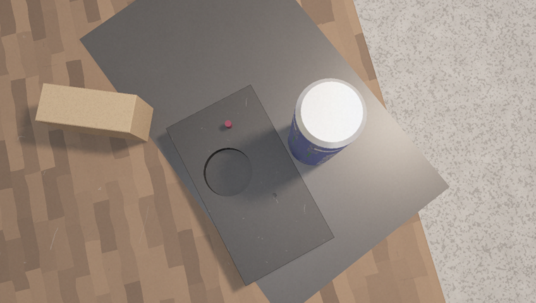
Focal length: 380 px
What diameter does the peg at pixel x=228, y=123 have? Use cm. 0.6 cm
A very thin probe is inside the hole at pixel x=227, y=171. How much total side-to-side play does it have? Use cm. 4.9 cm
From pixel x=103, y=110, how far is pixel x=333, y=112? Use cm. 22.1 cm
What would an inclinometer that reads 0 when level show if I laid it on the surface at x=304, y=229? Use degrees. 0 degrees
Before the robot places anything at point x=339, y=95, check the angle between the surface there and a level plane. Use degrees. 0 degrees
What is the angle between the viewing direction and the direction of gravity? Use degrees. 8 degrees
